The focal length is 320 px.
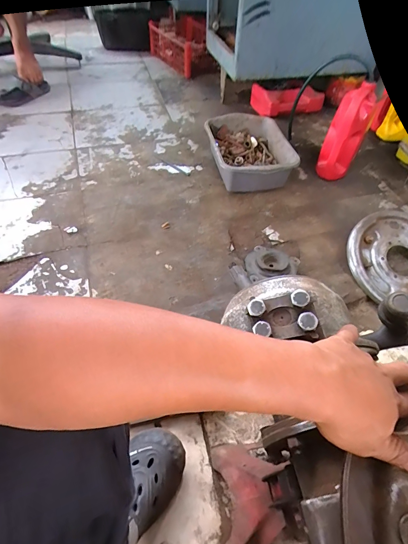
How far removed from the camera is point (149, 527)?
533mm

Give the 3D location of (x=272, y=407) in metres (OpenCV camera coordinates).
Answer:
(0.046, 0.091, 0.213)

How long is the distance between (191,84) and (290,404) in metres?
1.302

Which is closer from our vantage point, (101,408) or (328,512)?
(101,408)

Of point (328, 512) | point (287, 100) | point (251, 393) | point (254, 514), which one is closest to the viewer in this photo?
point (251, 393)

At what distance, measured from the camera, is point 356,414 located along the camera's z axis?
0.226 metres

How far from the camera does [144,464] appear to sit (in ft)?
1.745

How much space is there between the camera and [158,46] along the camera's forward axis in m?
1.160

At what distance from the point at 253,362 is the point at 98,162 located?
984mm

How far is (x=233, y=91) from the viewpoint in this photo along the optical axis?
115.6 centimetres

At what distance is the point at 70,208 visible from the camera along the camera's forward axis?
91.4cm

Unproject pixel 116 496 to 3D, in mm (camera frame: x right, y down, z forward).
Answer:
(-66, 172, 247)

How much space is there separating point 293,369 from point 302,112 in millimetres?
1176

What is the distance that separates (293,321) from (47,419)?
0.223 m

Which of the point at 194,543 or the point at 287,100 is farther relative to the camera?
the point at 287,100

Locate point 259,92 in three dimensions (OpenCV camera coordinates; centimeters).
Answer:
(19.6, -63.6, 109.9)

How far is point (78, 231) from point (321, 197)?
0.743 meters

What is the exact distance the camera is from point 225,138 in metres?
1.001

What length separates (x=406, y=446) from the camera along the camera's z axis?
26.0 centimetres

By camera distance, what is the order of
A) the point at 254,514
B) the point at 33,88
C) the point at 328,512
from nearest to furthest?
the point at 328,512, the point at 254,514, the point at 33,88

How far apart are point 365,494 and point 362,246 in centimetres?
66.5

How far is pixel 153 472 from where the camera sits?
52.8cm

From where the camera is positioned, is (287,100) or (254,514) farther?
(287,100)
